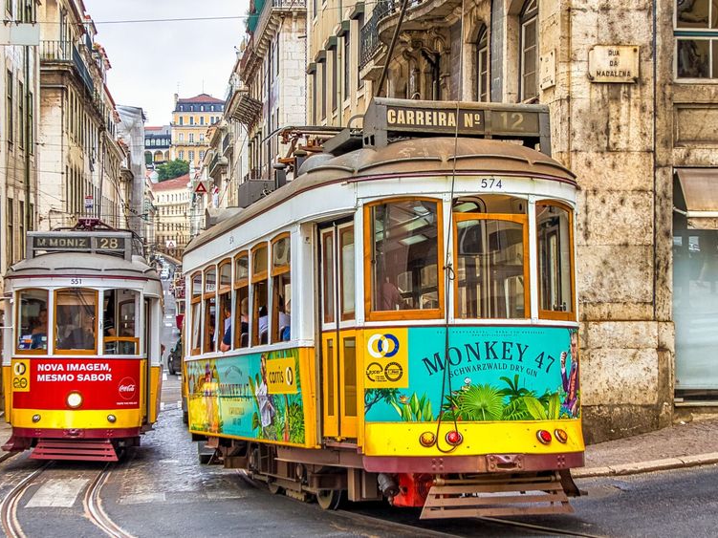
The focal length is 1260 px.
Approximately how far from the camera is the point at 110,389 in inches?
689

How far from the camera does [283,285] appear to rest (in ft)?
36.4

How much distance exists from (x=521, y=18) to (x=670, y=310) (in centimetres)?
548

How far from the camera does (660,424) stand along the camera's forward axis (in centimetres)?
1629

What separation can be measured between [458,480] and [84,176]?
47915 millimetres

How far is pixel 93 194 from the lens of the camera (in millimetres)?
60070

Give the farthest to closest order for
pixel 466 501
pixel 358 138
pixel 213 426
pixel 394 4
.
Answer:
pixel 394 4
pixel 213 426
pixel 358 138
pixel 466 501

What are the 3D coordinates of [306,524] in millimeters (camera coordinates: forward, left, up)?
(10476, 439, -2130)

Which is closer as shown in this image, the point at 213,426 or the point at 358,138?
the point at 358,138

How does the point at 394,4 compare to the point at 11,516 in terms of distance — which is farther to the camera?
the point at 394,4

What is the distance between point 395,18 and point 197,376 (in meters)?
10.8

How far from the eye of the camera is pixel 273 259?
37.4 ft

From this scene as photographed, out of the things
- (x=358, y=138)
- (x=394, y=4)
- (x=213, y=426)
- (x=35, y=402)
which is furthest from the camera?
(x=394, y=4)

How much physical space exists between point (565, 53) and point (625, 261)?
285cm

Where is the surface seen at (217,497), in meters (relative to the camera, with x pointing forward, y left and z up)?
(13.10, 1.48, -2.38)

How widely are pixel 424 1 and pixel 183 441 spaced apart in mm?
9003

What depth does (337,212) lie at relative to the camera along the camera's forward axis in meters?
10.1

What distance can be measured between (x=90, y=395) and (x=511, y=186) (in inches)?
368

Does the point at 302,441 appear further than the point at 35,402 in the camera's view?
No

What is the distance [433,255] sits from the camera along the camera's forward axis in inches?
376

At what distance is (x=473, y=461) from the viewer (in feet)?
30.5

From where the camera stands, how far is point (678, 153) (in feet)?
54.2

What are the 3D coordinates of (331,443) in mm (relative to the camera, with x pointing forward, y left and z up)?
(10211, 225, -1423)
